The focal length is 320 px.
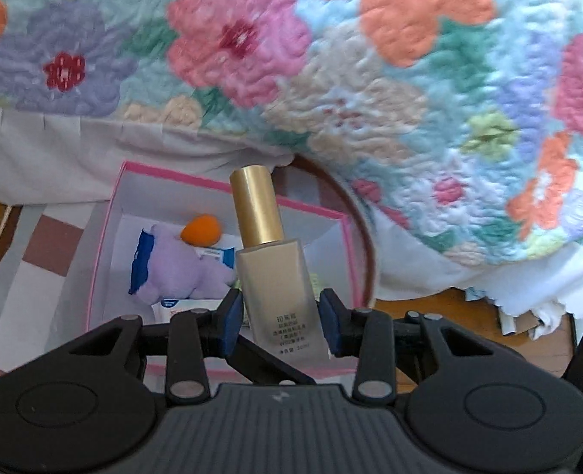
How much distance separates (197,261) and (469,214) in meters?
0.333

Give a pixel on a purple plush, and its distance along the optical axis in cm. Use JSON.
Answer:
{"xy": [182, 266], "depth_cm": 33.0}

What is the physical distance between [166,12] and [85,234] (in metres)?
0.272

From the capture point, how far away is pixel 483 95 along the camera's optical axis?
23.8 cm

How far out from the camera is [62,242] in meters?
0.314

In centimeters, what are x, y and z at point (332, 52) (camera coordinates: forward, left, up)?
(24.2, -3.7, 15.8)

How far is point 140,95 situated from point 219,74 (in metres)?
0.091

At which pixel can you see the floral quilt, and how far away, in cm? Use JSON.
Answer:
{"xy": [361, 65], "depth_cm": 24.2}

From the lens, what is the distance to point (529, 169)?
0.903 feet

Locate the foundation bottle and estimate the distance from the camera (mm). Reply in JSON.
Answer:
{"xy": [274, 290], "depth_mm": 143}

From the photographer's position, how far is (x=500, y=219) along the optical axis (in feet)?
1.106

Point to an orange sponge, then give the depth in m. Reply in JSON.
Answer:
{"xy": [201, 229], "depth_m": 0.373}

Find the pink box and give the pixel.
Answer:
[105,254]

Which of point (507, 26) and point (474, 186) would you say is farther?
point (474, 186)

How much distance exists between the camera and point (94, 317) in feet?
0.787

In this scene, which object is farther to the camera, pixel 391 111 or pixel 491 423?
pixel 391 111

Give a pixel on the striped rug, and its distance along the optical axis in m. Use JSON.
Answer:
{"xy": [40, 266], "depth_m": 0.286}

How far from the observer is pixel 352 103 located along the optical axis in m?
0.279

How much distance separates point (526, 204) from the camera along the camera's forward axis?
1.046ft

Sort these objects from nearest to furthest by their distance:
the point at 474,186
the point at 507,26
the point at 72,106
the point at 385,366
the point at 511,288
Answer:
the point at 385,366 → the point at 507,26 → the point at 72,106 → the point at 474,186 → the point at 511,288

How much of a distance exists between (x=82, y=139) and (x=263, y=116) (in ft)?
0.684

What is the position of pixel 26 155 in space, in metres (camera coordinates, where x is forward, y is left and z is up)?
(0.260, 0.297, 0.089)

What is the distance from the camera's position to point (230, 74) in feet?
0.988
